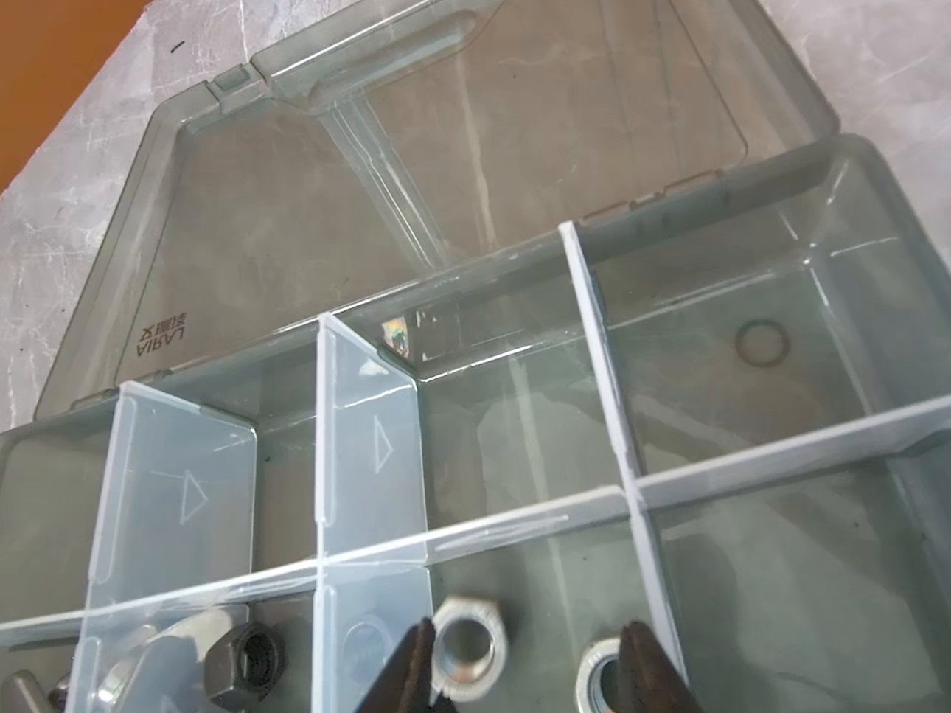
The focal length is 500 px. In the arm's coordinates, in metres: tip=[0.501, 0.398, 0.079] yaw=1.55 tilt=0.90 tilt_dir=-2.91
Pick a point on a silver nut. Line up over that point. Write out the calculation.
Silver nut: pixel (471, 639)
Going straight down, the gripper lands at: (581, 628)
Gap right in the image ≈ -0.034 m
Gap up in the image ≈ -0.004 m
Image right, in the arm's axes = (cos(yaw), sin(yaw)) = (cos(1.55), sin(1.55)) = (0.021, 1.000)
Image up, in the arm's axes = (-sin(yaw), cos(yaw)) = (-1.000, 0.021)
Move = gap right * image right + gap up * image up = -0.034 * (0.021, 1.000) + (-0.004) * (-1.000, 0.021) = (0.003, -0.034) m
Target = tip + move = (0.501, 0.398) + (0.003, -0.034) = (0.504, 0.364) m
Distance to move = sqrt(0.003^2 + (-0.034)^2) = 0.034 m
Lined up before moving (within 0.02 m)? 0.034 >= 0.02, so no
